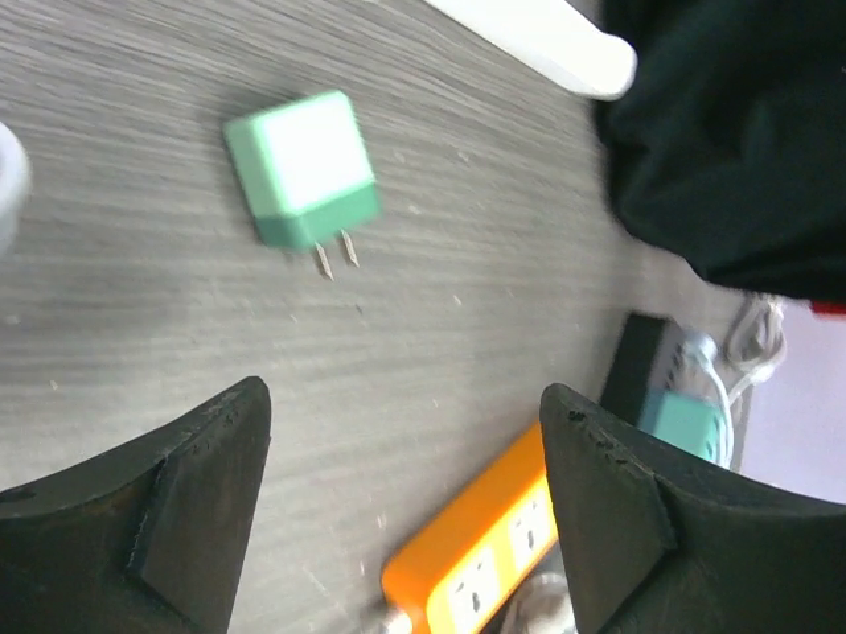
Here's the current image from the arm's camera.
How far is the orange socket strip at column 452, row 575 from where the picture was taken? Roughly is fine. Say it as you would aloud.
eleven inches
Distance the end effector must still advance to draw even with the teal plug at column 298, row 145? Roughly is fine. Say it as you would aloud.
three inches
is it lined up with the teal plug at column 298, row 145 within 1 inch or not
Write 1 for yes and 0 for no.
0
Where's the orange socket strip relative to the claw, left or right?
right
